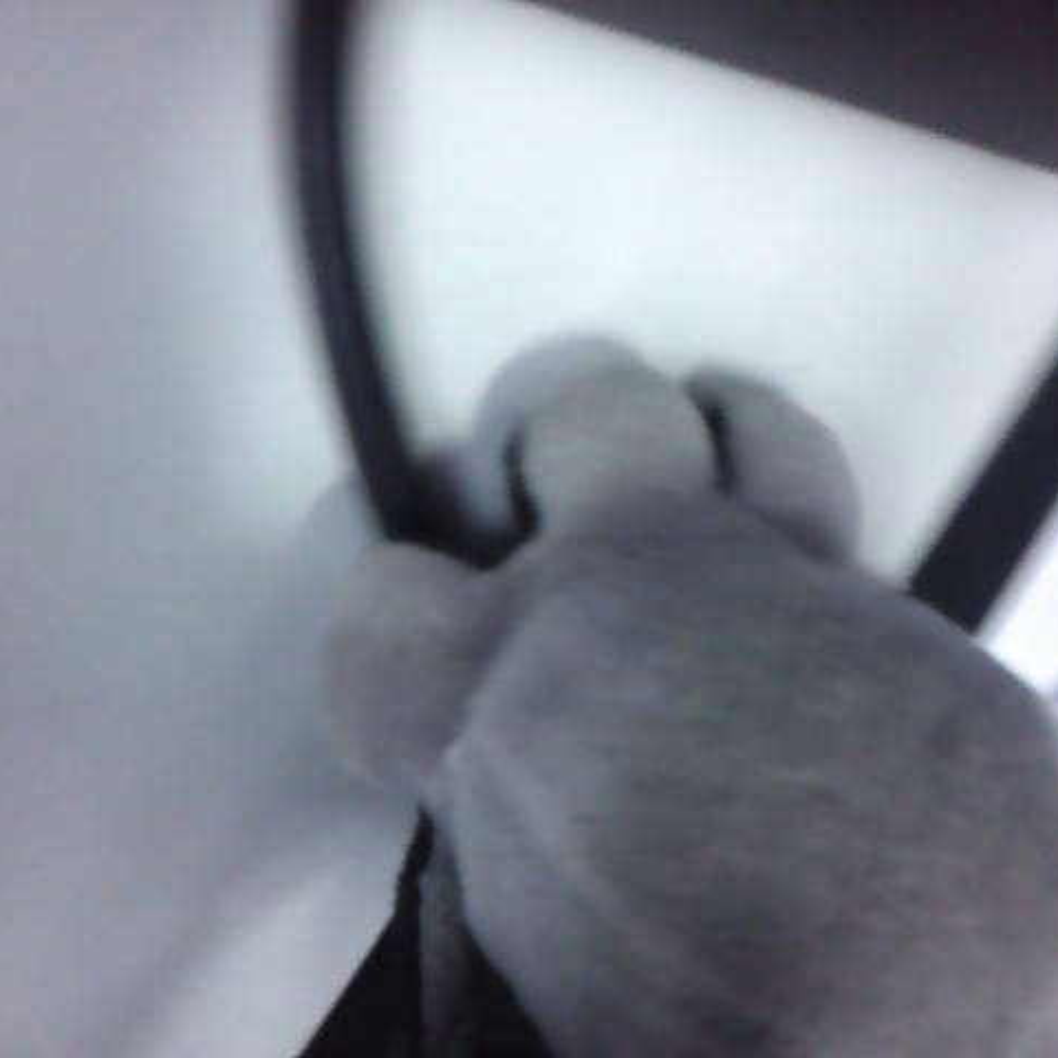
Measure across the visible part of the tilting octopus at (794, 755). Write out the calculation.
Physical span ~ 4.6 cm
Edge pixels: (496, 966), (964, 635)
Span in the image = sqrt((964 - 496)**2 + (966 - 635)**2) = 573 px
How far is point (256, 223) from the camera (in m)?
0.102
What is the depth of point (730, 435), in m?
0.112
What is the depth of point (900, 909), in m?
0.065
